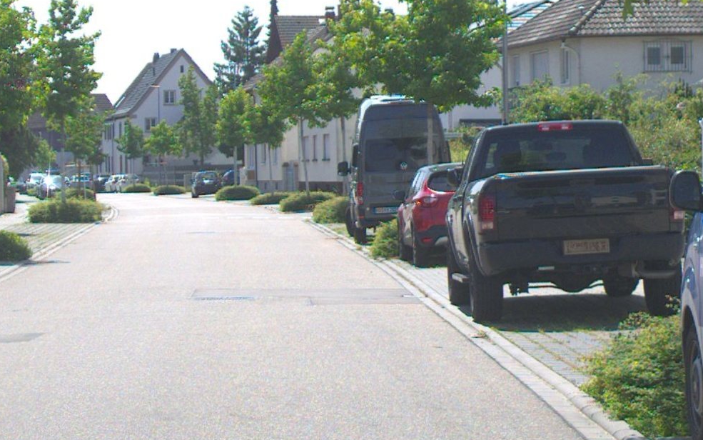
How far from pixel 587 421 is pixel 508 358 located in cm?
496

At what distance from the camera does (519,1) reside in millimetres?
43158

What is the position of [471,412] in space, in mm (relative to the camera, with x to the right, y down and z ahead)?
(737, 1173, 15046)

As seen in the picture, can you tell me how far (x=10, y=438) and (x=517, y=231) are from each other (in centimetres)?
1012

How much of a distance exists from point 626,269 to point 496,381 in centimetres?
578

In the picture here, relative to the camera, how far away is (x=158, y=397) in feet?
52.3

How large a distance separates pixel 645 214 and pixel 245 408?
850 centimetres

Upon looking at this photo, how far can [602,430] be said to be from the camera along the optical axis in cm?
1423

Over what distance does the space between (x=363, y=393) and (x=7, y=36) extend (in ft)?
92.3

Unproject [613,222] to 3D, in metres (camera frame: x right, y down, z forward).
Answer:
(2.45, 0.02, 22.91)

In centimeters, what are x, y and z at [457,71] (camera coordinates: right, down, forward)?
(185, -257, 4267)

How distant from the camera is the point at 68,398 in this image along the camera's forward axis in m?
15.8

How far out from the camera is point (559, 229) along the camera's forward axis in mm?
22971

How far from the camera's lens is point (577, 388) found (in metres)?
16.5

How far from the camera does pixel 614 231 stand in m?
22.9

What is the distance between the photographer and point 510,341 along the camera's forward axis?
2178 cm

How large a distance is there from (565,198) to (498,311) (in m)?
1.45

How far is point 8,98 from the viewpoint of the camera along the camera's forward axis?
44.3 m
